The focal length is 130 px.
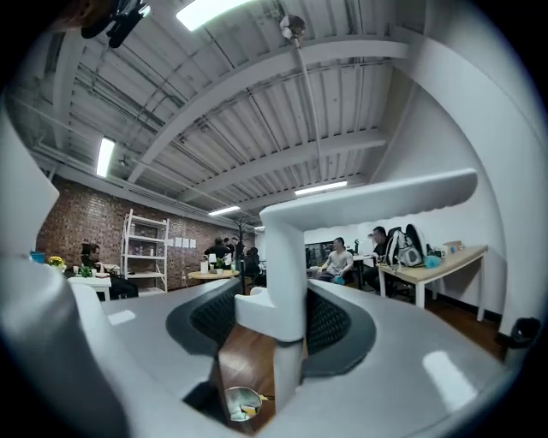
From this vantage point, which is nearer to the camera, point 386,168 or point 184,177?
point 386,168

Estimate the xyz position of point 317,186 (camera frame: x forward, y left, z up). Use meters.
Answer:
(2.791, -1.048, 0.663)

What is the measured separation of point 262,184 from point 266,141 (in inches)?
61.76

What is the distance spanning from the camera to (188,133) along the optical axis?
1.740 metres

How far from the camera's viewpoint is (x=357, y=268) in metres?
2.575

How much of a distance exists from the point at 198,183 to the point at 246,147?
1886 millimetres

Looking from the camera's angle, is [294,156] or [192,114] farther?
[294,156]

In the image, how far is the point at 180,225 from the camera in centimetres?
375.4

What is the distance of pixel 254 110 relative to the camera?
1.589 metres

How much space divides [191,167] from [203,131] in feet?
3.629

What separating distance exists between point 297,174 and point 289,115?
5.575 feet

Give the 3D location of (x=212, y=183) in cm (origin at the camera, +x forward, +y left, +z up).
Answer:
(302.7, 145.4, 79.7)

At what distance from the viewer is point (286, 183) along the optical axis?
146.96 inches

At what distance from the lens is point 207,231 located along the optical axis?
4.804 metres

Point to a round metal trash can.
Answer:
(242, 402)

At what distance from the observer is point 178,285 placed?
3183 mm

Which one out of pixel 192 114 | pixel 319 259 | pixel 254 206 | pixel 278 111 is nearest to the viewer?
pixel 192 114

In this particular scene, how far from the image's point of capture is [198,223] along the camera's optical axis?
4453mm
